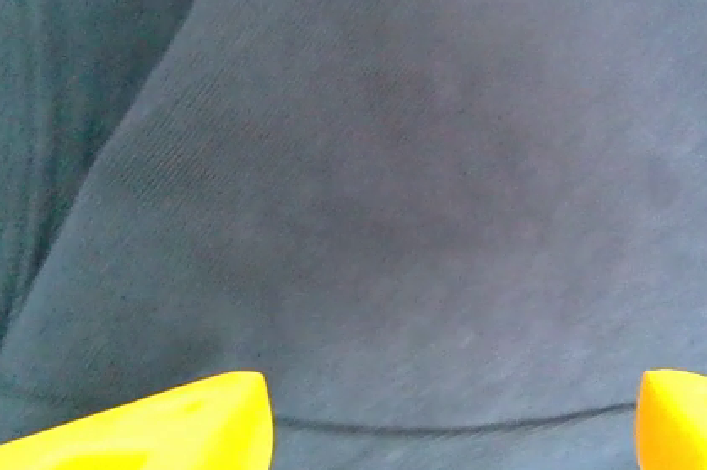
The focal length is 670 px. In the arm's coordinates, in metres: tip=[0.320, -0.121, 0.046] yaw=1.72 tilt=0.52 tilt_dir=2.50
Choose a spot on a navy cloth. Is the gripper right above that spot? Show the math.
Navy cloth: at (474, 123)
Where the gripper would land: (394, 342)
Offset right in the image ≈ 0.015 m
Offset up in the image ≈ 0.038 m
Image right, in the arm's axes = (cos(yaw), sin(yaw)) = (cos(1.72), sin(1.72)) = (-0.149, 0.989)
Image up, in the arm's axes = (-sin(yaw), cos(yaw)) = (-0.989, -0.149)
Move = offset right · image right + offset up · image up = 0.015 · (-0.149, 0.989) + 0.038 · (-0.989, -0.149) = (-0.040, 0.009) m
Goal = tip + move = (0.320, -0.121) + (-0.040, 0.009) = (0.280, -0.112) m
Length of the move = √((-0.040)² + 0.009²) = 0.041 m
Lined up (within 0.02 m)? 0.041 ≥ 0.02, so no
